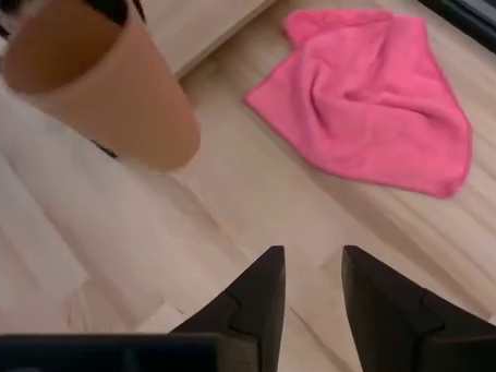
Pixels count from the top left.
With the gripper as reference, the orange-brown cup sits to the left.
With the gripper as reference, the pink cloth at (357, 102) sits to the right.
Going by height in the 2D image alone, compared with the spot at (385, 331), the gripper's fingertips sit higher.
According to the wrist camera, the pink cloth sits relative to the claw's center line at 1.9 centimetres up.
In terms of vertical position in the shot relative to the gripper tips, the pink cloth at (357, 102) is further up.
